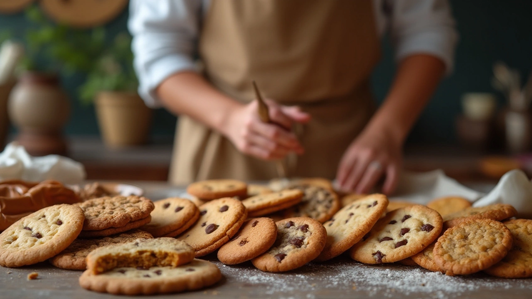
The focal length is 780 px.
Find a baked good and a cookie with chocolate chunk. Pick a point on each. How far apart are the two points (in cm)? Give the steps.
Baked good: pixel (472, 246), depth ≈ 69.6 cm
Cookie with chocolate chunk: pixel (398, 236), depth ≈ 73.4 cm
Offset in the image plane ≈ 6.0 cm
Depth offset = 73.4 - 69.6 = 3.8 cm
Straight-line distance = √(offset in the image plane² + depth offset²) = √(6.0² + 3.8²) = 7.1 cm
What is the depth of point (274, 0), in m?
1.079
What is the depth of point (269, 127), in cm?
96.6
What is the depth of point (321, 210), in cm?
82.8
